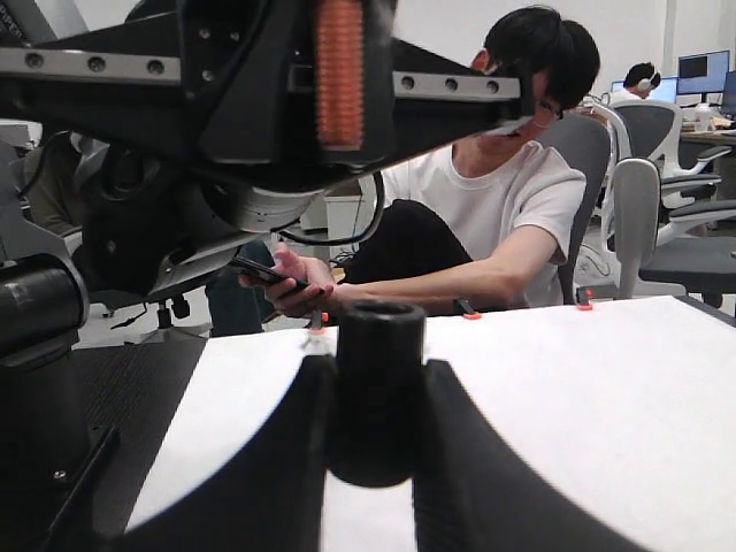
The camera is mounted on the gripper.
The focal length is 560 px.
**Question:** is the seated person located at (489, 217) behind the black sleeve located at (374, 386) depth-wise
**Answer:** yes

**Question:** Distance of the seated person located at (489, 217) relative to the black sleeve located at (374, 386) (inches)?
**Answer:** about 34.7 in

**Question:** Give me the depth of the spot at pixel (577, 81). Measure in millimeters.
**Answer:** about 759 mm

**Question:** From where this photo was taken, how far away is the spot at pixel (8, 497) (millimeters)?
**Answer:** about 392 mm

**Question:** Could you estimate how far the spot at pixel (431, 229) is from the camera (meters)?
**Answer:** about 0.898 m

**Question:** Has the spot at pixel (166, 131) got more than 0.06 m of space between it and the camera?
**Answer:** yes

